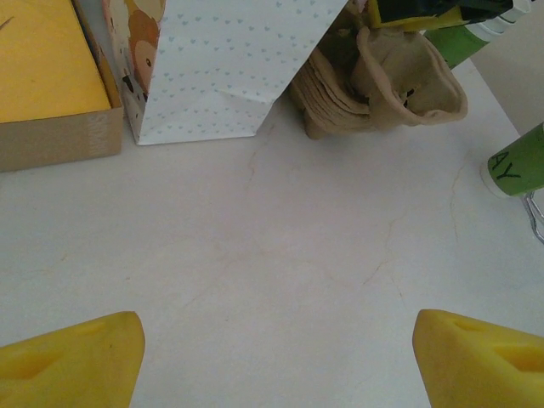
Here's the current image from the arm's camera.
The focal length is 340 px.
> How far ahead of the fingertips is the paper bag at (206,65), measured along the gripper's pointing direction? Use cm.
about 17.2 cm
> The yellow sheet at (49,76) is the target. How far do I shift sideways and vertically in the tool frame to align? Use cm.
left 16.9 cm and up 5.0 cm
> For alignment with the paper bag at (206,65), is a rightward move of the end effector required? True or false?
false
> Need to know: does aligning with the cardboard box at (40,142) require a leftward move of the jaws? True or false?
true
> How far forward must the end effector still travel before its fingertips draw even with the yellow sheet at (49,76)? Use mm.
about 192 mm
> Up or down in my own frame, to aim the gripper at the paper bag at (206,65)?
up
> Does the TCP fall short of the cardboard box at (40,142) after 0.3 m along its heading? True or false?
false
